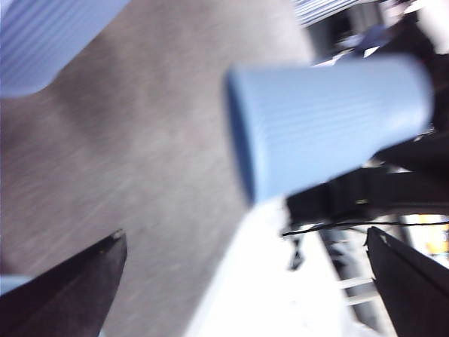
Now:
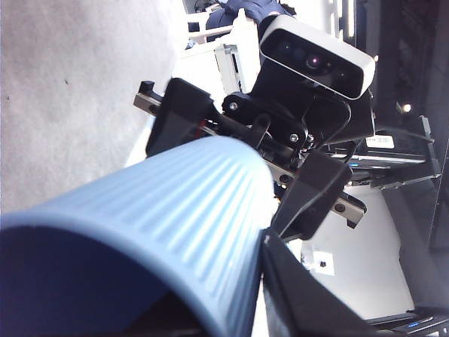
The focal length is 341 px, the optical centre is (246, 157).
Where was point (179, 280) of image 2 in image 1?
moved
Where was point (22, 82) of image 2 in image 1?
[182, 119]
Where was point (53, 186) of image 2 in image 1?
[204, 200]
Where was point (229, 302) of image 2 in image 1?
moved
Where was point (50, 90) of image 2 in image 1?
[201, 125]
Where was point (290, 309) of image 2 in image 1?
on the gripper
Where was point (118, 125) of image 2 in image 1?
hidden
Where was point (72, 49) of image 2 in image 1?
[216, 94]
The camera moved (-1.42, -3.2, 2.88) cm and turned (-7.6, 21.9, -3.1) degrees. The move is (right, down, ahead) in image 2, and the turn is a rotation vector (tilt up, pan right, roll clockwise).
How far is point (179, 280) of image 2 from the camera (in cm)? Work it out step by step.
In image 1: it moved, so can't triangulate
Estimated depth ≈ 6.7 cm
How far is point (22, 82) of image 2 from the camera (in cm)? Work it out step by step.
In image 1: (182, 119)
Lens distortion: small
Without the rotation = (182, 119) rotated by (7.6, -21.9, 3.1) degrees = (28, 53)
Disparity in y = 53 - 82 = -29 px
Pixels from centre = 53 - 157 = -104 px
Depth = (focal length * move down - pixels from centre * move ahead) / disparity = (341 * (-3.2) - (-104) * 2.88) / (-29) = (-1091.2 - (-299.52)) / (-29) = -791.68 / (-29) = 27.3 cm
